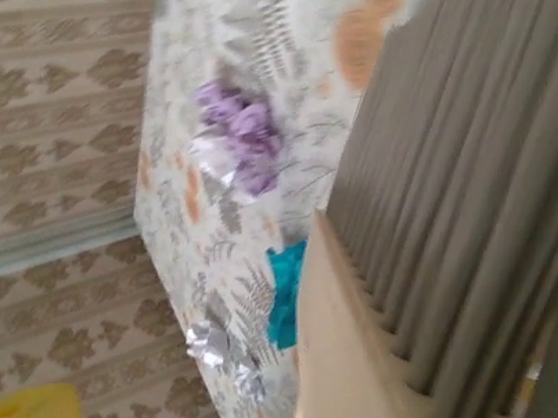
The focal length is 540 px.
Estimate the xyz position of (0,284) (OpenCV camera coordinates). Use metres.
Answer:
(-0.447, 0.121, 0.865)

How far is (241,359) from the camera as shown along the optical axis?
62.0 centimetres

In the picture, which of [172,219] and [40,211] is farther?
[40,211]

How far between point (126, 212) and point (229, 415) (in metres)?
0.403

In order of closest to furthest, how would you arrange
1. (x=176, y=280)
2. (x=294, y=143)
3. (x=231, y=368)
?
1. (x=294, y=143)
2. (x=231, y=368)
3. (x=176, y=280)

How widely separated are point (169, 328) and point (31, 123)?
1.318 ft

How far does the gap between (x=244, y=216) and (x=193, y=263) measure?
20.8cm

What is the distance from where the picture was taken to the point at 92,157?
0.795 meters

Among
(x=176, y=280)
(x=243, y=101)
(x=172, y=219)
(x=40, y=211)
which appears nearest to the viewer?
(x=243, y=101)

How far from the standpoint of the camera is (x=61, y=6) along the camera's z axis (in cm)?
55.2

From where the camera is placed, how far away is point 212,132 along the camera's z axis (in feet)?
1.467

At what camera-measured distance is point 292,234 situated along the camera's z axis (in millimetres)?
425

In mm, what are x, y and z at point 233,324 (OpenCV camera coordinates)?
(-51, 130, 611)

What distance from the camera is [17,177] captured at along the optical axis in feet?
2.474

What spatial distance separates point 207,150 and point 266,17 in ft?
0.396

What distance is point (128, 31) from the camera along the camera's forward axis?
24.44 inches

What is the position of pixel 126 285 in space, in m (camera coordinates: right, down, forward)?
(-0.259, 0.131, 0.921)

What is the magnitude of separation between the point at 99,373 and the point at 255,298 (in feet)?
1.414

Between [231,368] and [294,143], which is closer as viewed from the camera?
[294,143]

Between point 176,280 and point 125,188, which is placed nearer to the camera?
point 176,280

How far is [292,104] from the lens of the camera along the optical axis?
0.371 metres

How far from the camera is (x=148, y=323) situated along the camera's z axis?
897 millimetres

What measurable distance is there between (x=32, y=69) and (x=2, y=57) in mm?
38
